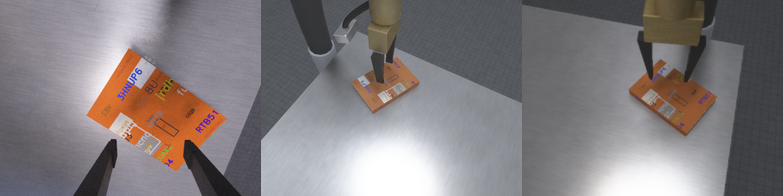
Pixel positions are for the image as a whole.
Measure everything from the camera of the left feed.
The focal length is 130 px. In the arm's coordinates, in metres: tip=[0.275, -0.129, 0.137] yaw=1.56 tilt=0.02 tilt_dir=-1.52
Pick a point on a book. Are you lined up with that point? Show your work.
Book: pixel (153, 110)
Going straight down, the gripper lands at: (148, 117)
Gap right in the image ≈ 0.009 m
Gap up in the image ≈ 0.012 m
Image right, in the arm's axes = (cos(yaw), sin(yaw)) = (cos(1.56), sin(1.56)) = (0.011, 1.000)
Image up, in the arm's axes = (-sin(yaw), cos(yaw)) = (-1.000, 0.011)
Move = gap right · image right + gap up · image up = 0.009 · (0.011, 1.000) + 0.012 · (-1.000, 0.011) = (-0.012, 0.009) m
New position = tip + move = (0.275, -0.129) + (-0.012, 0.009) = (0.263, -0.120) m
Length of the move = √((-0.012)² + 0.009²) = 0.015 m
Lined up (within 0.02 m)? 0.015 < 0.02, so yes
